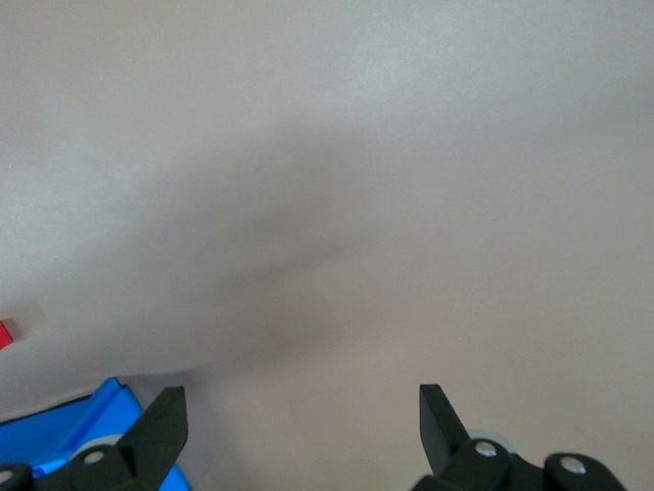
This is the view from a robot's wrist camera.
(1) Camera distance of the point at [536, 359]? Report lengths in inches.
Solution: 21.4
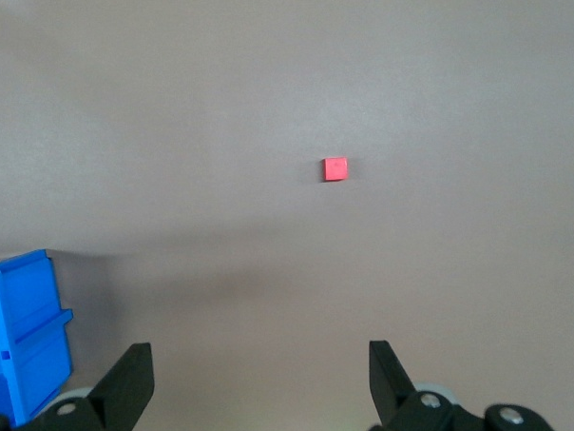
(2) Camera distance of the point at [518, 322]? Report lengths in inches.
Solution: 26.0
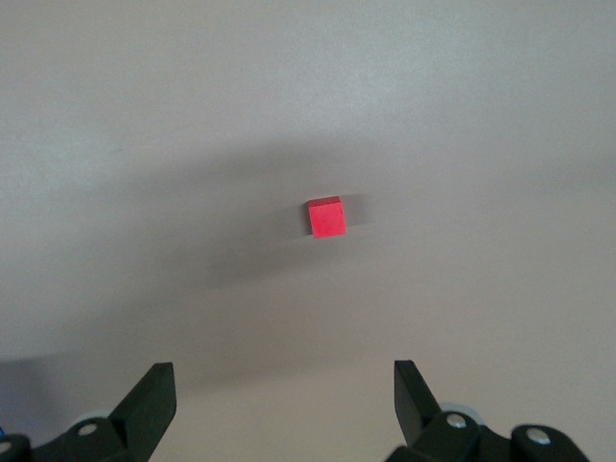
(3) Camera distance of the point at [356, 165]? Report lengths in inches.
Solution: 16.2
